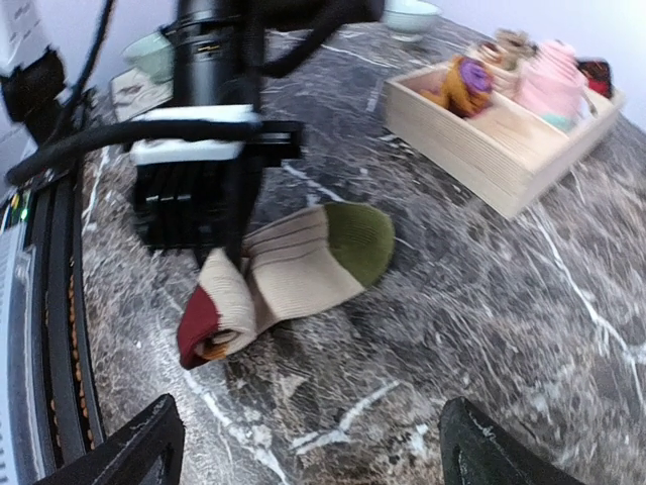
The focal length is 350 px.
find the forward offset of the sock @ column 315, row 258 from the fingertips along the gripper's axis
Measure in cm. Round it. Say it as you would aloud.
fifteen centimetres
